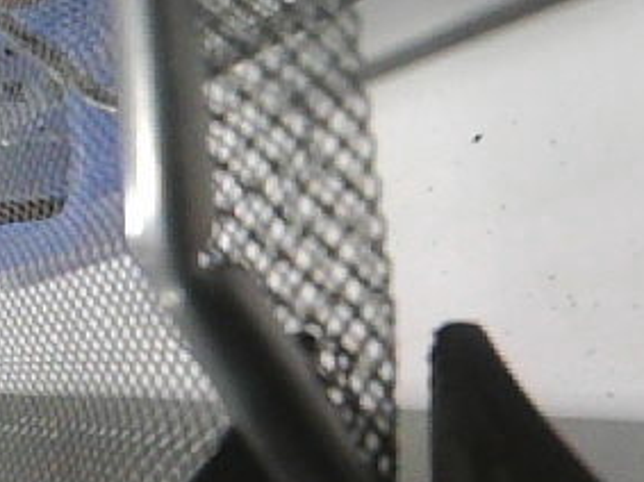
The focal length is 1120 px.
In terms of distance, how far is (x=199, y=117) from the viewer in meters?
0.075

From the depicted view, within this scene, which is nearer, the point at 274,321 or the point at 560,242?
the point at 274,321

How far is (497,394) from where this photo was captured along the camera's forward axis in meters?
0.098

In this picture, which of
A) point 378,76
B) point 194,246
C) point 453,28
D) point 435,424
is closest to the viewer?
point 194,246

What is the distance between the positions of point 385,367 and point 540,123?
5.66 inches

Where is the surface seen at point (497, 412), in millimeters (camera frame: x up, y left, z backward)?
(-14, -15, -94)

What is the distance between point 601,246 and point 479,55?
5.3 cm

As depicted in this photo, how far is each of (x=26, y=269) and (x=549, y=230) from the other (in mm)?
114

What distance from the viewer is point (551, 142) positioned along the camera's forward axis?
8.94 inches

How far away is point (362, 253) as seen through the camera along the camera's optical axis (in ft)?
0.316

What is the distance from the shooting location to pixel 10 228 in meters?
0.259

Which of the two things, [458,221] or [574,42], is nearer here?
[574,42]

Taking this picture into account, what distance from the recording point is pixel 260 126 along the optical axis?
0.088 m

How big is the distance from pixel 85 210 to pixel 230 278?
0.164 m

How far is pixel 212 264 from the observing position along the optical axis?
74mm

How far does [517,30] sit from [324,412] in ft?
0.548

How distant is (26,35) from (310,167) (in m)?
0.171

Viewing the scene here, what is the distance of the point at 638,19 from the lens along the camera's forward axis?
0.671 ft

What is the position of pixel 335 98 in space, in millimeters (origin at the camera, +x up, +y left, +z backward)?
(12, -1, -96)

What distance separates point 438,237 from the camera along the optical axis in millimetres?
262

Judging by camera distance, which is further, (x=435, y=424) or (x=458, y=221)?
(x=458, y=221)

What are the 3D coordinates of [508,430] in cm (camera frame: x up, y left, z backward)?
(-1.5, -1.5, -9.1)

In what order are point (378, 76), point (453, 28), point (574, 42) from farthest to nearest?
point (378, 76) > point (453, 28) > point (574, 42)
